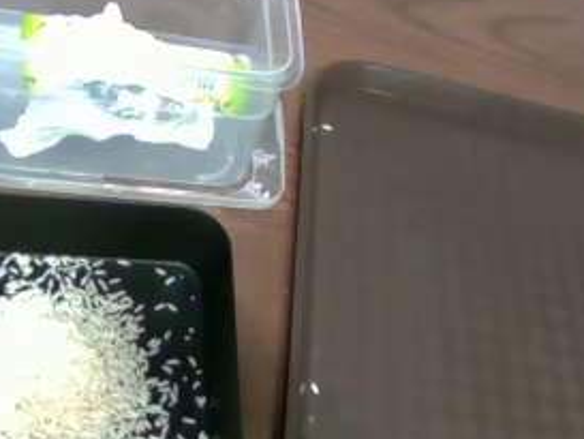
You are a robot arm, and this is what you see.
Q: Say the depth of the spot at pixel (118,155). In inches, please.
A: 16.4
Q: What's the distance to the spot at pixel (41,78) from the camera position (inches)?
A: 13.9
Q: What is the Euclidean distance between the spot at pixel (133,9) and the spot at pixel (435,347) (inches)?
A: 11.3
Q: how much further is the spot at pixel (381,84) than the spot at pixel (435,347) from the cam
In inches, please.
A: 4.7
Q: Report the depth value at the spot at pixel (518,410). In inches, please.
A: 15.5
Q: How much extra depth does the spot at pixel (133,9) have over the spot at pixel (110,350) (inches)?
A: 4.2
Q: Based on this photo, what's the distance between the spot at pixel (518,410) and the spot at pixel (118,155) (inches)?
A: 10.9
